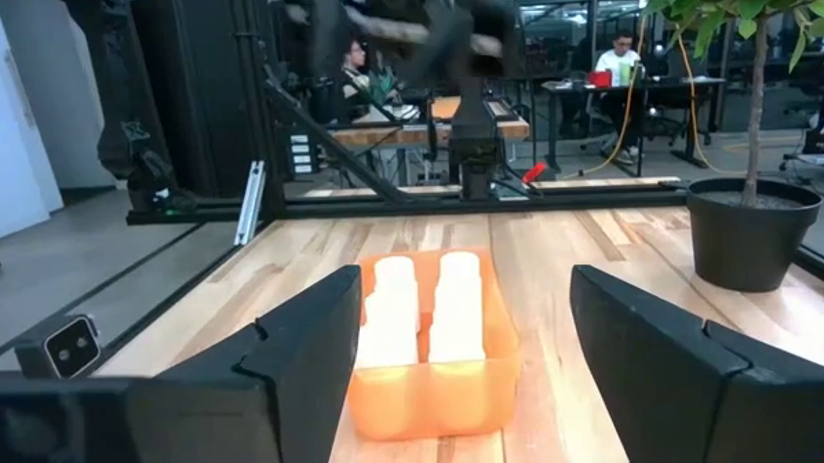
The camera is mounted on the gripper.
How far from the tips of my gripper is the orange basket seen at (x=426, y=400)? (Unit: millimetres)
199
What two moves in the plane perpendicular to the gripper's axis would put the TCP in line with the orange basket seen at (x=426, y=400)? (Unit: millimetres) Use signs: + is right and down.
[-16, 152]
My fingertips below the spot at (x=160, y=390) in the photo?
no
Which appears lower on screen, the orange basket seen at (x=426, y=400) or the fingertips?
the orange basket seen at (x=426, y=400)
